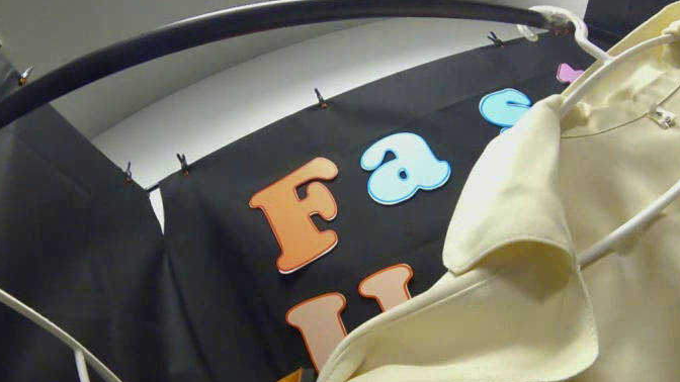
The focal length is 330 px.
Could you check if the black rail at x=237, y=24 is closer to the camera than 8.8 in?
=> yes
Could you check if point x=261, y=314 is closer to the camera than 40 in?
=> yes
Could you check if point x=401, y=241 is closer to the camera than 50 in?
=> yes
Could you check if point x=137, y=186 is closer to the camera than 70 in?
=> yes
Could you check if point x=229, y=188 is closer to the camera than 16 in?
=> no
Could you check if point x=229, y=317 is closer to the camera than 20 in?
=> no
